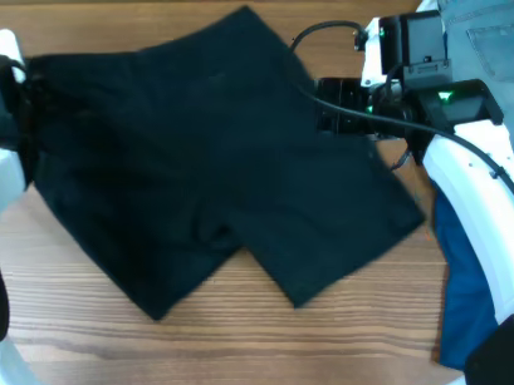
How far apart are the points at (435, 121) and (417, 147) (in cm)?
4.0
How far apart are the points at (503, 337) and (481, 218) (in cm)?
10.2
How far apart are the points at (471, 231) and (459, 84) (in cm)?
14.7
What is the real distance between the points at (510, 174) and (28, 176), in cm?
52.9
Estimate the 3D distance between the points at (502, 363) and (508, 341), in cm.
2.4
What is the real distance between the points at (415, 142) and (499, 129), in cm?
7.5
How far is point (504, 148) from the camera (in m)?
0.50
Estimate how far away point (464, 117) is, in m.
0.52
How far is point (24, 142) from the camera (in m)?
0.71
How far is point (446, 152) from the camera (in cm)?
50.9
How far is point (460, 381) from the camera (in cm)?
56.5
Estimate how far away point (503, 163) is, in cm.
49.1
